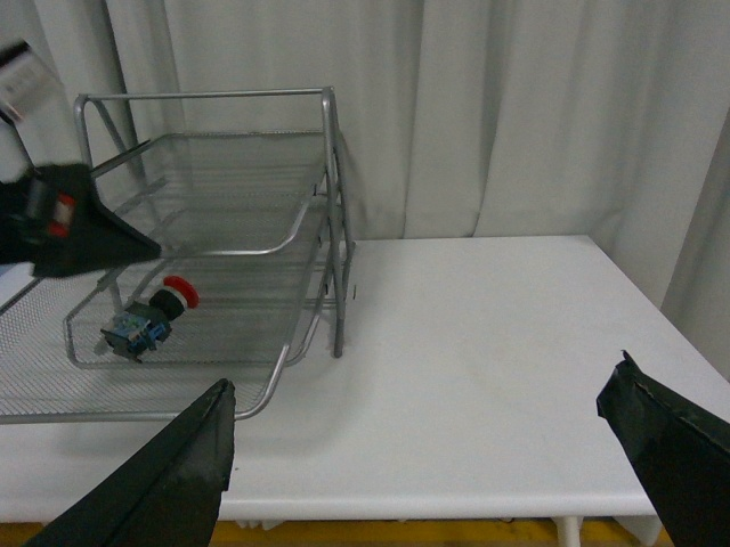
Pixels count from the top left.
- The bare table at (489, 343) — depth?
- The depth of the bare table at (489, 343) is 53.5 cm.
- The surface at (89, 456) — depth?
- The depth of the surface at (89, 456) is 41.0 cm.
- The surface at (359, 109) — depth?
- The depth of the surface at (359, 109) is 64.8 cm.
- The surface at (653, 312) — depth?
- The depth of the surface at (653, 312) is 58.3 cm.
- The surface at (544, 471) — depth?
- The depth of the surface at (544, 471) is 38.6 cm.
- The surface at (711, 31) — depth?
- The depth of the surface at (711, 31) is 56.1 cm.
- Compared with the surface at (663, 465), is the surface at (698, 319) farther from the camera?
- yep
